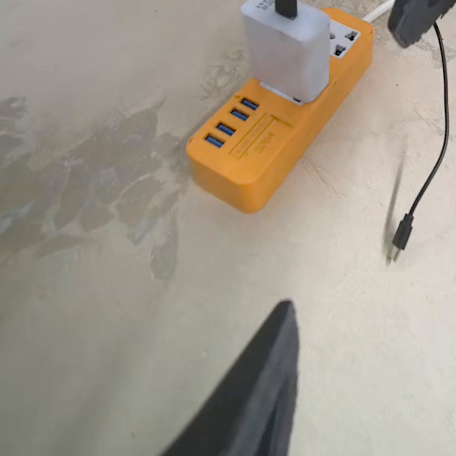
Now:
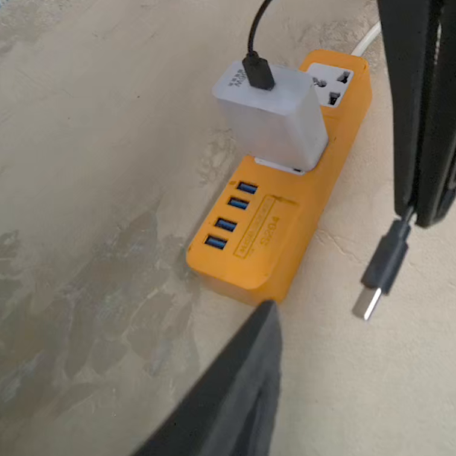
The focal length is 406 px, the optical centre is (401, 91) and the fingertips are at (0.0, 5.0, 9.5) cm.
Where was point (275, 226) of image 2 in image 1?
[269, 140]
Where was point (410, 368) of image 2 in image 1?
[364, 284]
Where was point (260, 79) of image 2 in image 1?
[286, 7]
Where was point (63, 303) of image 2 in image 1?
[59, 167]
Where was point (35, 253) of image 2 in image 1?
[39, 120]
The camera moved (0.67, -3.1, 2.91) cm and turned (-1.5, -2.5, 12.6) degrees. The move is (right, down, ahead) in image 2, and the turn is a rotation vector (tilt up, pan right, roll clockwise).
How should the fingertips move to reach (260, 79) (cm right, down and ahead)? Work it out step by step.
In image 1: (286, 7)
Lens distortion: small, but non-square pixels can throw off triangulation
Depth: about 20.7 cm
Right of the camera = (x - centre x) * depth / focal length = (260 - 401) * 20.7 / 406 = -7.2 cm
Down from the camera = (y - centre y) * depth / focal length = (79 - 91) * 20.7 / 406 = -0.6 cm
From the fingertips = (right, down, depth) - fingertips = (-7.2, -0.6, 20.7) - (0.0, 5.0, 9.5) = (-7.2, -5.6, 11.2) cm
Would the fingertips close on that exact spot? no
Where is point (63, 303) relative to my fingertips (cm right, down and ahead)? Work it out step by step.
In image 1: (59, 167)
Lens distortion: small, but non-square pixels can throw off triangulation
Depth: about 22.4 cm
Right of the camera: about -18.7 cm
Down from the camera: about 11.0 cm
From the fingertips = (right, down, depth) - fingertips = (-18.7, 11.0, 22.4) - (0.0, 5.0, 9.5) = (-18.7, 6.0, 12.9) cm
Would the fingertips close on that exact spot? no
